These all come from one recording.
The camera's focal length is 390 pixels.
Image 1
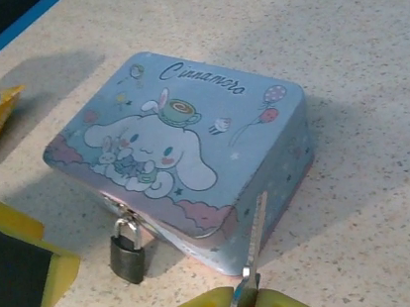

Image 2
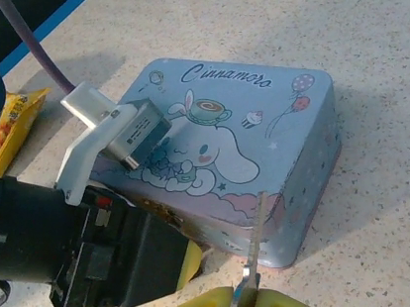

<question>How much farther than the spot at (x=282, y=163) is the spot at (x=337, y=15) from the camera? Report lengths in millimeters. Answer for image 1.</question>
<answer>155 mm</answer>
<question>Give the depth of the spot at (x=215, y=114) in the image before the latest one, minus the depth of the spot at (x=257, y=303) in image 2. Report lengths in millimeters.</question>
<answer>193 mm</answer>
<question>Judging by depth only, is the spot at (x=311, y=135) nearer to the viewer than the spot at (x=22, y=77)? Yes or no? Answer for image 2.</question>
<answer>yes</answer>
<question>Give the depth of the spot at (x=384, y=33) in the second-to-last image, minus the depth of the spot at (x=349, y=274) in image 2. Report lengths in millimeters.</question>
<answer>124 mm</answer>
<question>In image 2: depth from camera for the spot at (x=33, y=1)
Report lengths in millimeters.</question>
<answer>725 mm</answer>
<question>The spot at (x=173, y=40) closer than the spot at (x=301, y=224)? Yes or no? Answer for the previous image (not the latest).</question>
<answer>no</answer>
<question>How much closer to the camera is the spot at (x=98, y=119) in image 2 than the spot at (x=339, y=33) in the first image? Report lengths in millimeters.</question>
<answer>139 mm</answer>
